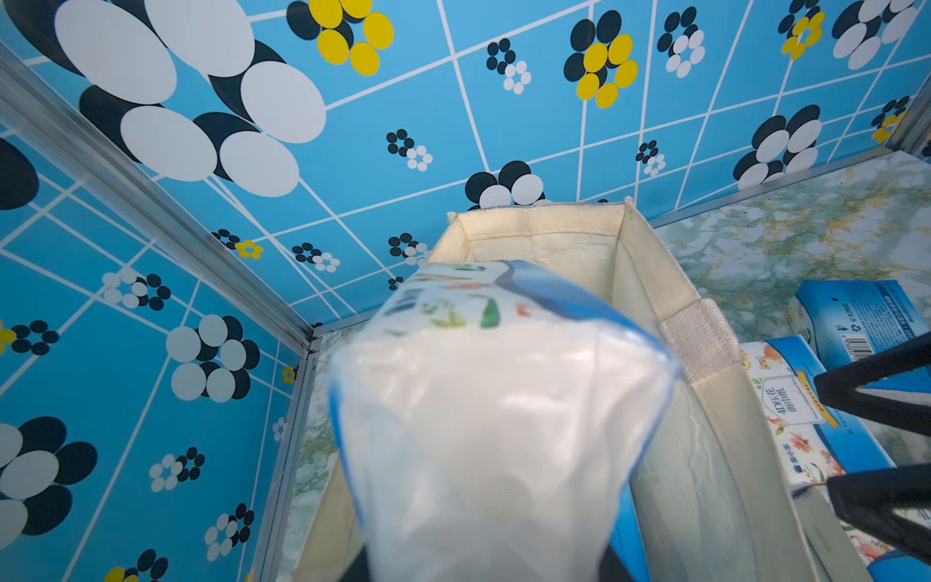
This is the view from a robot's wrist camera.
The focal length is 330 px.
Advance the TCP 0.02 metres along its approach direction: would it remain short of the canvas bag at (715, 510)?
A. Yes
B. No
A. Yes
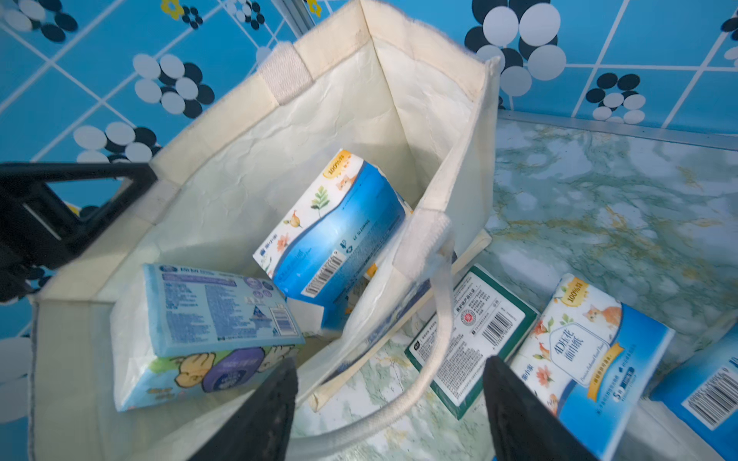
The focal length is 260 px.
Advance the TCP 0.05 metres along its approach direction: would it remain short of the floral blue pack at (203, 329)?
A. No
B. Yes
B. Yes
